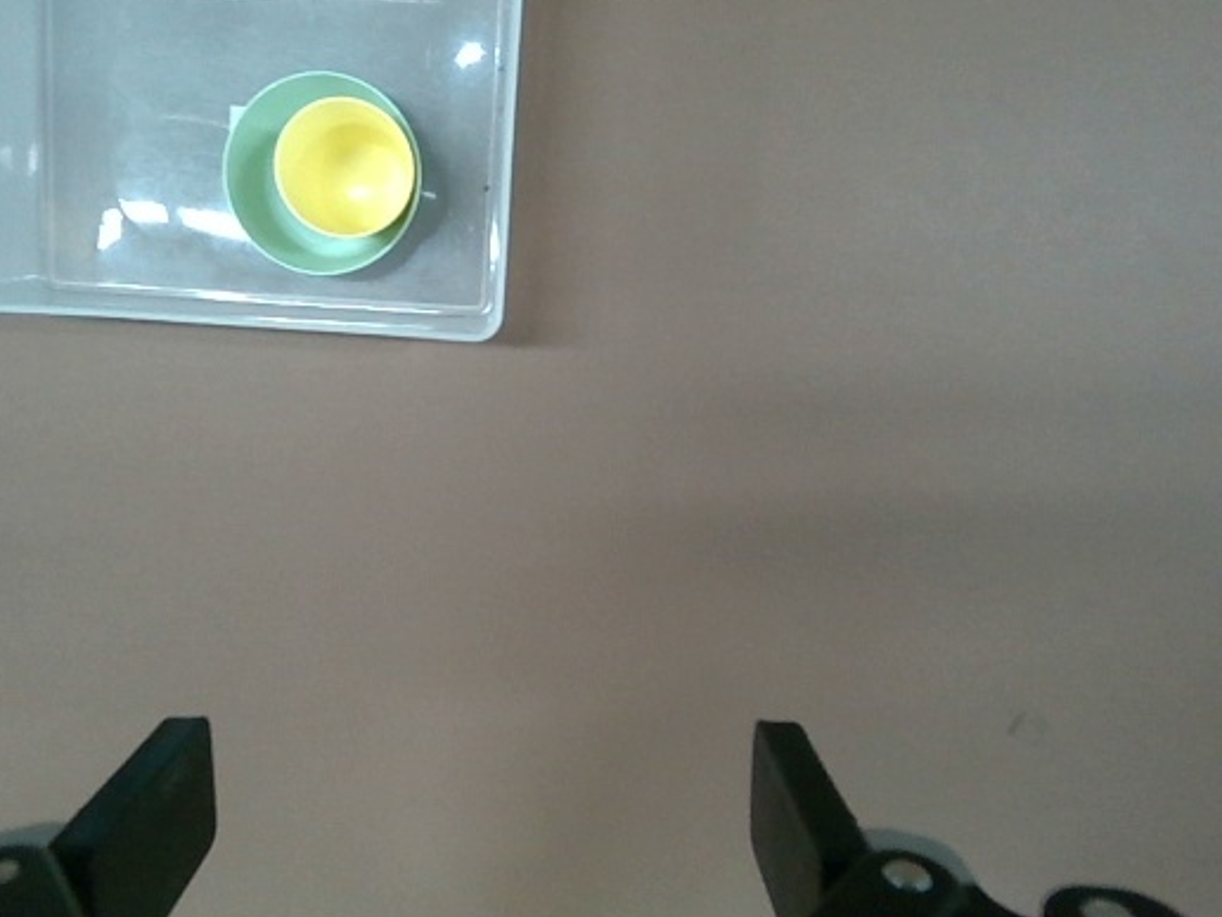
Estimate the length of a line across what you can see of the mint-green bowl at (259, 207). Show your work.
Actual size ≈ 12.2 cm
Opposite edges: (324, 72), (324, 276)
Size in pixels = 276 - 72 = 204 px
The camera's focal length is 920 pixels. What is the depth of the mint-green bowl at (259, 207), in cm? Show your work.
Distance from the camera = focal length × actual size / size in pixels = 920 × 12.2 / 204 = 55.0 cm
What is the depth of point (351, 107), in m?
0.543
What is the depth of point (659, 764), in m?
0.650
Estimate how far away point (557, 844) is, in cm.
65.8
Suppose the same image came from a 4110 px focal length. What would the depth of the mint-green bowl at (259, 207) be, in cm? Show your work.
Distance from the camera = focal length × actual size / size in pixels = 4110 × 12.2 / 204 = 245.8 cm
